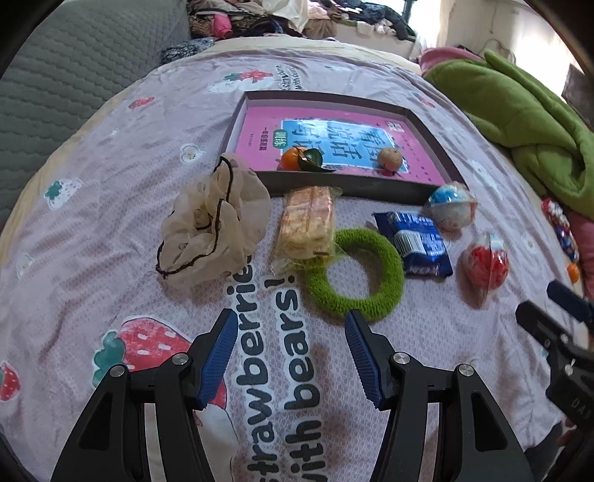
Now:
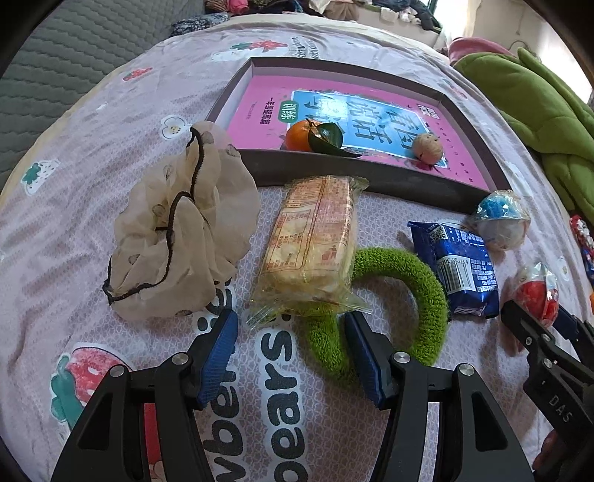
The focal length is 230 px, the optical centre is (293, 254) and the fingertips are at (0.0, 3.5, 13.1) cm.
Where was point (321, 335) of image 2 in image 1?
[317, 281]
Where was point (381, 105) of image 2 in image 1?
[354, 126]
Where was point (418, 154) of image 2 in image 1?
[382, 164]
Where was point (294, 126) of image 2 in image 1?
[287, 152]
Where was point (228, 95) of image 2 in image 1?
[232, 127]
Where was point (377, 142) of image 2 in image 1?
[349, 158]
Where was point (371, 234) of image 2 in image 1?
[346, 223]
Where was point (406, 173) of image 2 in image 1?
[372, 180]
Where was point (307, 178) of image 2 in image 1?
[300, 188]
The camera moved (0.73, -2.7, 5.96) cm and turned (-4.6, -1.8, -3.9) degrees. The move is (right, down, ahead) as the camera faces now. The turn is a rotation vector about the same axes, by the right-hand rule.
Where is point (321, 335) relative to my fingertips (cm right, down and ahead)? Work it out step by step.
Same point in image 1: (317, 281)
Lens distortion: small
Without the rotation = (317, 281) rotated by (4.6, 1.8, 3.9) degrees = (323, 264)
Parallax in y = 264 − 335 = -71 px
Pixels from centre = 264 − 254 = 10 px
Depth = (focal length × move down − pixels from centre × move ahead) / parallax = (230 × (-2.7) − 10 × 5.96) / (-71) = (-621 − 59.6) / (-71) = -680.6 / (-71) = 9.6 cm
Right of the camera ≈ 1.2 cm
Down from the camera ≈ 3.6 cm
From the fingertips = (right, down, depth) − fingertips = (1.2, 3.6, 9.6) − (0.0, 3.5, 13.1) = (1.2, 0.1, -3.5) cm
If I closed now, would that point be between the fingertips? maybe
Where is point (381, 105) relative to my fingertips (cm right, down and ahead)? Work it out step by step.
Same point in image 1: (354, 126)
Lens distortion: too large to triangulate
Depth by eye ≈ 22.9 cm
Right of the camera ≈ 11.1 cm
Down from the camera ≈ -18.8 cm
From the fingertips = (right, down, depth) − fingertips = (11.1, -18.8, 22.9) − (0.0, 3.5, 13.1) = (11.1, -22.3, 9.8) cm
If I closed now, would that point be between the fingertips? no
